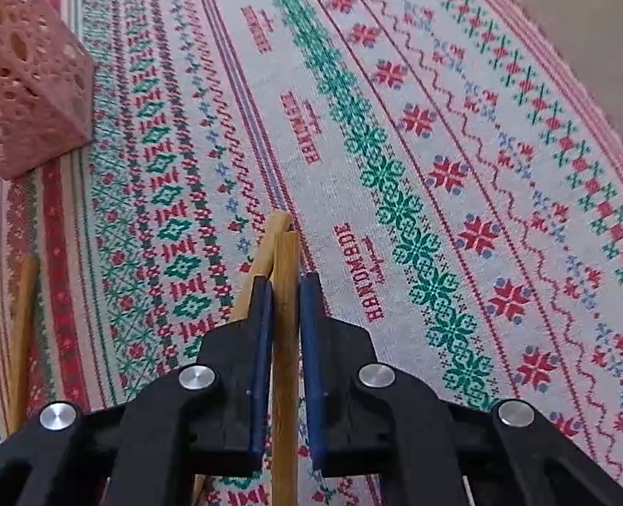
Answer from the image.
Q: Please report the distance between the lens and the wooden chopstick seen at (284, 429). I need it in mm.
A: 129 millimetres
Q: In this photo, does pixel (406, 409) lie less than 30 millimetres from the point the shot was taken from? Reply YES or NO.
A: NO
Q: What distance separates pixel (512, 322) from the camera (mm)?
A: 156 millimetres
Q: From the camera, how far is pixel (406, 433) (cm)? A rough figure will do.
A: 7 centimetres
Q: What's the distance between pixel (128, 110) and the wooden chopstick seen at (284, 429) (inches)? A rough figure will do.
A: 7 inches
